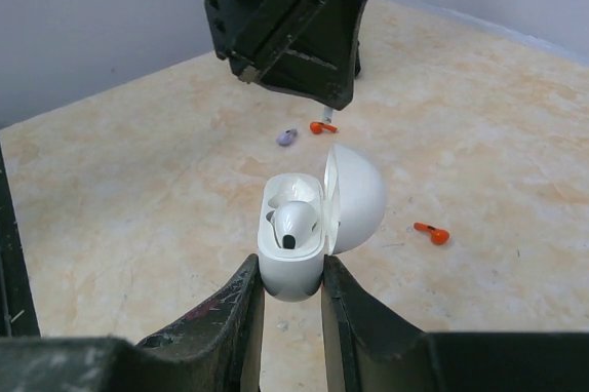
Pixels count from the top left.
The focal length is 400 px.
1. how wide would u say the white charging case located at (350, 202) is
A rough figure will do. Tell me briefly.
5cm, roughly.
2. How far is it from the white charging case located at (350, 202) over to the white earbud located at (295, 218)? A rough figure will do. Tell me briefly.
Looks like 2cm.
3. In this image, is the white earbud located at (295, 218) narrower than 3cm?
Yes
